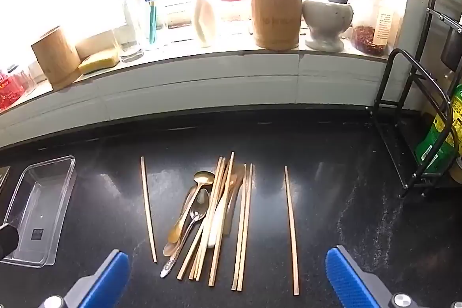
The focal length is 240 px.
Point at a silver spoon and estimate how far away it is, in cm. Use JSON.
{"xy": [200, 207], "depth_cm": 41.9}
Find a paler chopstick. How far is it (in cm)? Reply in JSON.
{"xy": [143, 168], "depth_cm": 48.7}
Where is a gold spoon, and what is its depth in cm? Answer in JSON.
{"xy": [204, 178], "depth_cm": 44.9}
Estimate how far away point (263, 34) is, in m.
0.385
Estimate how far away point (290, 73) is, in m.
0.445
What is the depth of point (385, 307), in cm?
6.3
